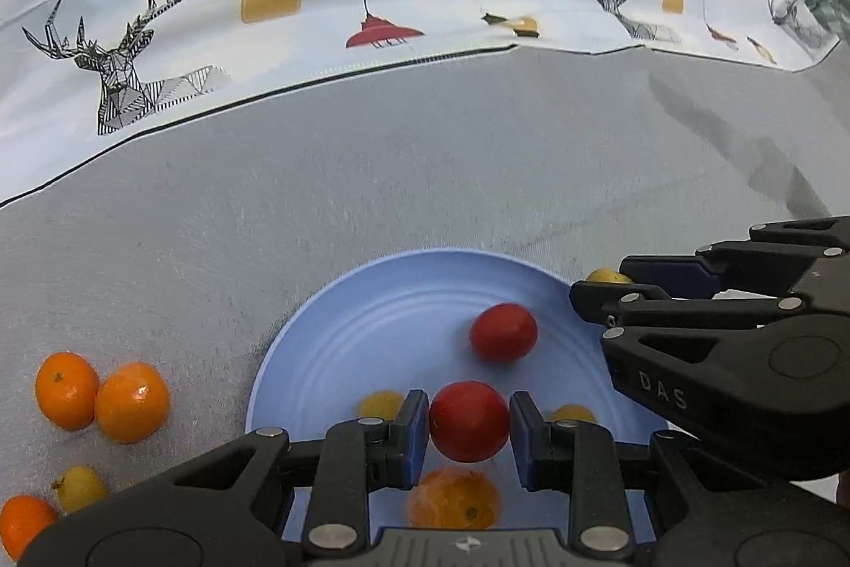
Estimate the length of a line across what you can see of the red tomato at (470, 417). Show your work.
Actual span ≈ 2.8 cm
Edges: (470, 380), (470, 463)
Span in the image = 463 - 380 = 83 px
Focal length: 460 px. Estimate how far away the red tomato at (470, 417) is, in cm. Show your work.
Depth = focal length · actual span / span in the image = 460 · 2.8 / 83 = 15.5 cm
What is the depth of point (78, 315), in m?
0.198
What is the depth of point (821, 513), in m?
0.054
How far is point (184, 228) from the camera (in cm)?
24.5
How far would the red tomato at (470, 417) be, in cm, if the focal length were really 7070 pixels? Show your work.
Depth = focal length · actual span / span in the image = 7070 · 2.8 / 83 = 238.5 cm
